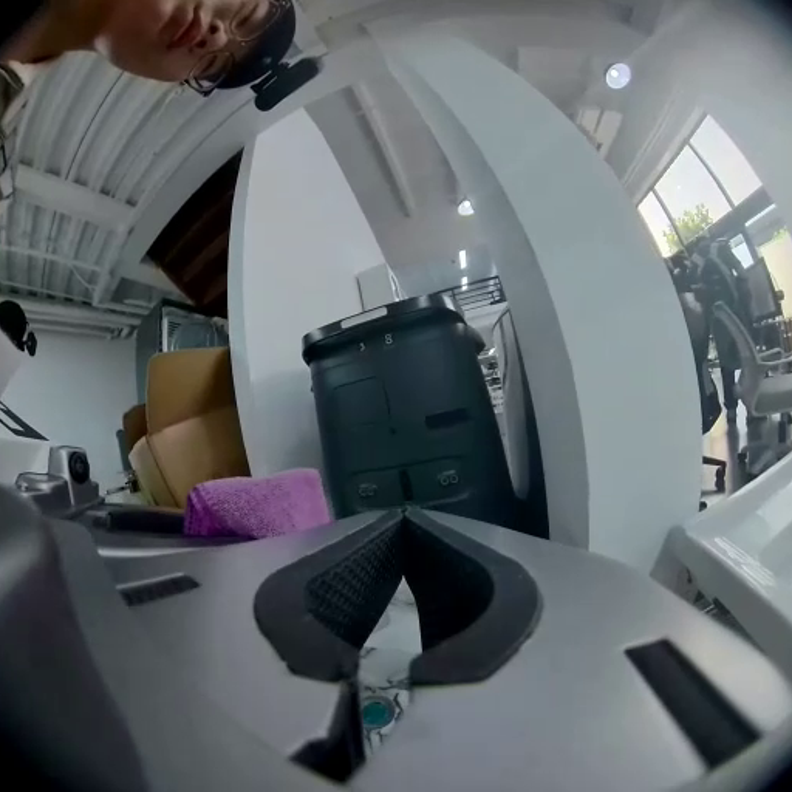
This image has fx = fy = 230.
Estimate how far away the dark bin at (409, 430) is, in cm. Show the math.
Actual span ≈ 49.9 cm
Opposite edges: (322, 441), (491, 406)
Span in the image = √((491 - 322)² + (441 - 406)²) = 173 px
Distance from the camera = focal length × actual span / span in the image = 230 × 49.9 / 173 = 66.3 cm
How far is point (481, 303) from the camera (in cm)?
508.5
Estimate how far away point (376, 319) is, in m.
0.573
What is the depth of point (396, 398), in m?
0.613
